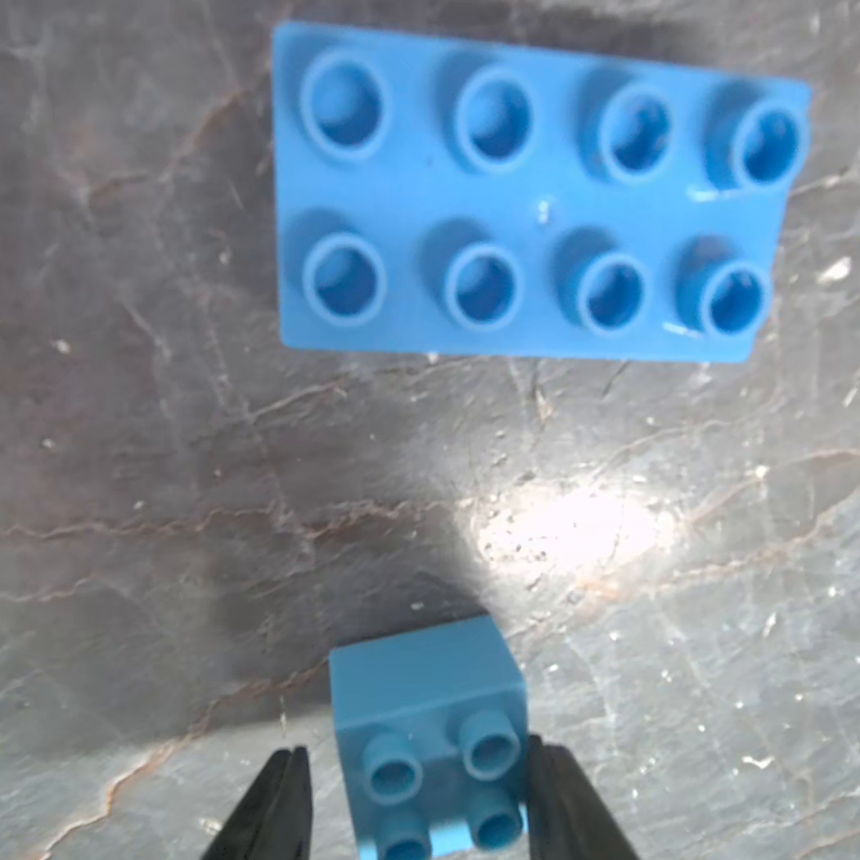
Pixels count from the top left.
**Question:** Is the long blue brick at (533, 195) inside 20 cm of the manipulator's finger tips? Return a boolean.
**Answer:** True

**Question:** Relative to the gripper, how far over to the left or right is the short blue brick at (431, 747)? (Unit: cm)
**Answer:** 0.4 cm right, more or less.

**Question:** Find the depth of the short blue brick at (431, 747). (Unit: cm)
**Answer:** Maybe 8.8 cm.

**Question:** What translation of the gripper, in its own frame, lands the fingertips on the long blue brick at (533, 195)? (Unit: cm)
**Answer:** The gripper should go 1.5 cm right, 8.7 cm up and 0.9 cm forward.

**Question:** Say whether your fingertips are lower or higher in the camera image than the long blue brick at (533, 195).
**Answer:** In the camera image, the fingertips appear lower than the long blue brick at (533, 195).

